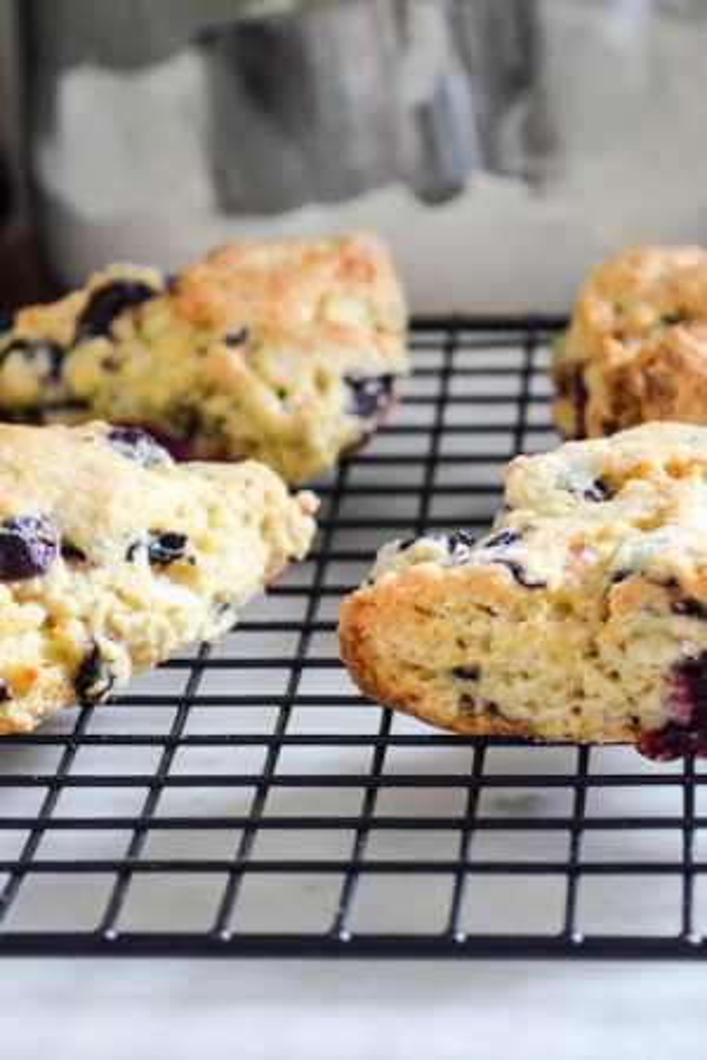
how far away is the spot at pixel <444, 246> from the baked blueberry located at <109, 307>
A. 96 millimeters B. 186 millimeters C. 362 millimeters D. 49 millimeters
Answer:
A. 96 millimeters
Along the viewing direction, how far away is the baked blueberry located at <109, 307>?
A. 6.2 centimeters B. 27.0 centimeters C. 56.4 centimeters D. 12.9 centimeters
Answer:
C. 56.4 centimeters
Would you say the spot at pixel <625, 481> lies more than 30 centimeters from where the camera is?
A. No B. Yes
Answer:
B. Yes
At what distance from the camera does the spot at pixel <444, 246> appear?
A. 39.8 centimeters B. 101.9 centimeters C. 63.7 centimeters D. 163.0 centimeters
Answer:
C. 63.7 centimeters
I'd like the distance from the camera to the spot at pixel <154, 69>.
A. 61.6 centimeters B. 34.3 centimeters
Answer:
A. 61.6 centimeters
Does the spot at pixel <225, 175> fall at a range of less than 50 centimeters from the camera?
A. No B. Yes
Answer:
A. No
